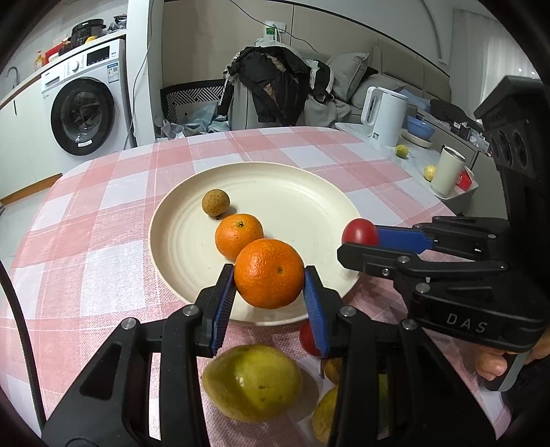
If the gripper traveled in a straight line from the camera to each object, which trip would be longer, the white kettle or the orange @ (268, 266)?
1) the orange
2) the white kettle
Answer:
2
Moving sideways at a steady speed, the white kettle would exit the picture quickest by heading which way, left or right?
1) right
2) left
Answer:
1
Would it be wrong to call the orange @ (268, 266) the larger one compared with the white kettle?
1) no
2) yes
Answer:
2
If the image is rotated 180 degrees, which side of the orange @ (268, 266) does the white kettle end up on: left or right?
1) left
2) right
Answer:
1
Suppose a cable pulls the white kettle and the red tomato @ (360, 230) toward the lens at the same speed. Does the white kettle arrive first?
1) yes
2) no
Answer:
2
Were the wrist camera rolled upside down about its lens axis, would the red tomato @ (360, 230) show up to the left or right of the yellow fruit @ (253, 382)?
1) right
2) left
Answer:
2
